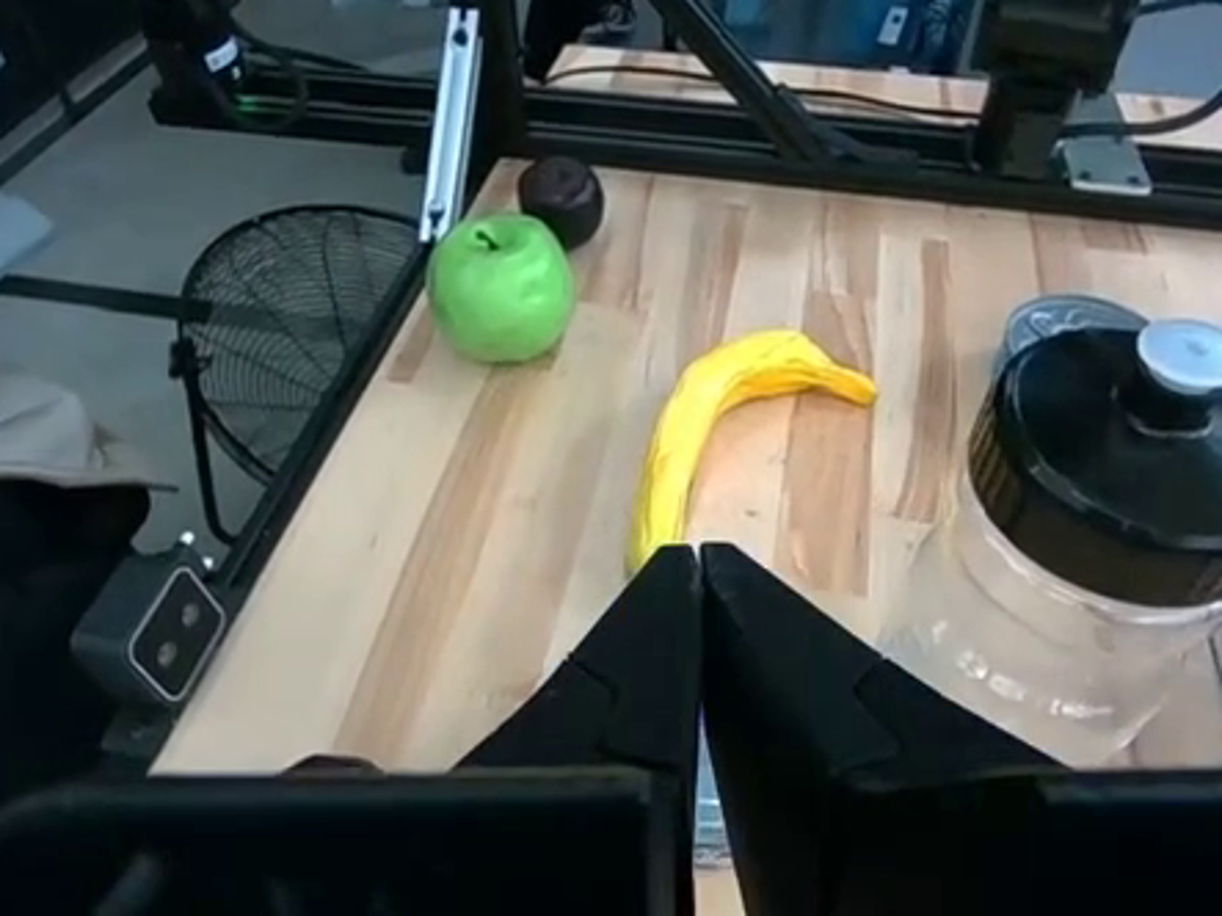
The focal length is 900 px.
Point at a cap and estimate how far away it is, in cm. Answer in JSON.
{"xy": [1143, 475], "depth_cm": 17.7}
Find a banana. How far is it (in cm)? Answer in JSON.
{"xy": [762, 365], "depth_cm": 46.5}
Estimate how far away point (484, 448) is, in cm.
46.4
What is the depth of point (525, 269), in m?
0.462
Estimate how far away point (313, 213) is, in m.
1.076
